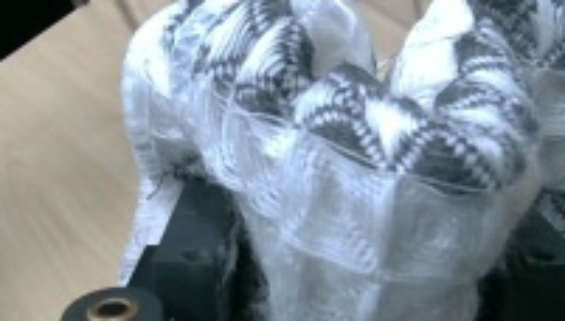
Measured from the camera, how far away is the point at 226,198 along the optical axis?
0.280 feet

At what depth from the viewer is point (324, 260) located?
0.067m

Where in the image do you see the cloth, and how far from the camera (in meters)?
(423, 114), 0.064 meters

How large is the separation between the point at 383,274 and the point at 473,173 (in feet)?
0.047

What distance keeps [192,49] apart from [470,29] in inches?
1.38

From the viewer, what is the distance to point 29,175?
362 millimetres

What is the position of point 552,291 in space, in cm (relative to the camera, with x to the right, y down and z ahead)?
(3.2, 1.5, 7.1)

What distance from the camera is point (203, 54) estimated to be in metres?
0.075

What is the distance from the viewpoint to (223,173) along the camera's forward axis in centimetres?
7.5

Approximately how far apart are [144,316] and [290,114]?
0.089 feet

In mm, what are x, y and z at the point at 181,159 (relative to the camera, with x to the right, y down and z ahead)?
(-15, 0, 89)

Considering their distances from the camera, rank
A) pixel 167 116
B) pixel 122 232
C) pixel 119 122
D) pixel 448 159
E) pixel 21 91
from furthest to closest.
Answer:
pixel 21 91 > pixel 119 122 > pixel 122 232 > pixel 167 116 > pixel 448 159

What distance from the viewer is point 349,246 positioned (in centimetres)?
6.5

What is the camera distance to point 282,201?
6.8 centimetres

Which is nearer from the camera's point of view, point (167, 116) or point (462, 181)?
point (462, 181)

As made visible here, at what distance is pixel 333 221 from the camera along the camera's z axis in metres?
0.065

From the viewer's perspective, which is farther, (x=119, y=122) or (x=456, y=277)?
(x=119, y=122)

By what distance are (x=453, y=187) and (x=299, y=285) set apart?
0.021 m
